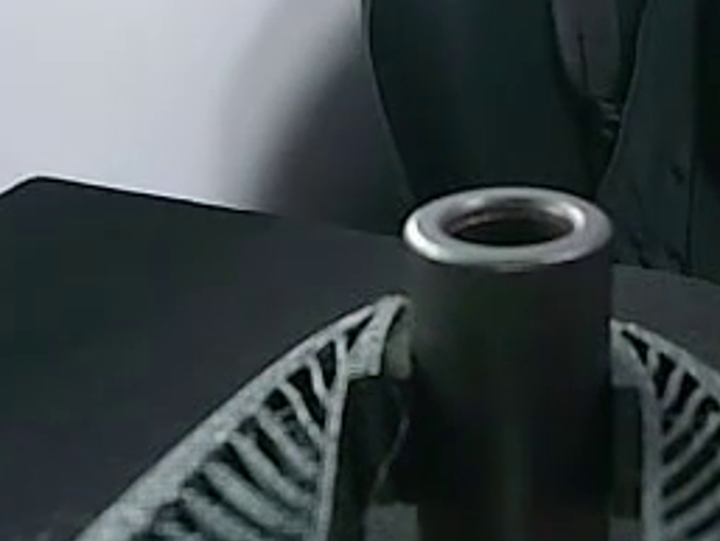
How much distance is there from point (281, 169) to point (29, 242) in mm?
268

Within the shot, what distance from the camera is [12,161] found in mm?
667

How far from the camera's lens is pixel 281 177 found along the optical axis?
0.843 m

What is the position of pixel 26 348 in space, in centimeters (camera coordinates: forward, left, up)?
(50.6, 12.3, -2.8)

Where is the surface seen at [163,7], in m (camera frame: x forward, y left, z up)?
(0.727, 0.110, 0.149)

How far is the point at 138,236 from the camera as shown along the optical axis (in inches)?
23.01

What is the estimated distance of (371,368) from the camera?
0.126m

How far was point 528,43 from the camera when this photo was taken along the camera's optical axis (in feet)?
2.501

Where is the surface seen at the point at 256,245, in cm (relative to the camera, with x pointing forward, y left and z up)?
(55.7, 4.4, 1.1)

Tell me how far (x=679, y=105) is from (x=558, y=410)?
738 mm

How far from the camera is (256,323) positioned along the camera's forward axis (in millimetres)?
494

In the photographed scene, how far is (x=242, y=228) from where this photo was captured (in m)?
0.574

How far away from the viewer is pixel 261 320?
49.6 cm

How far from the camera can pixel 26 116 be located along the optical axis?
26.28 inches
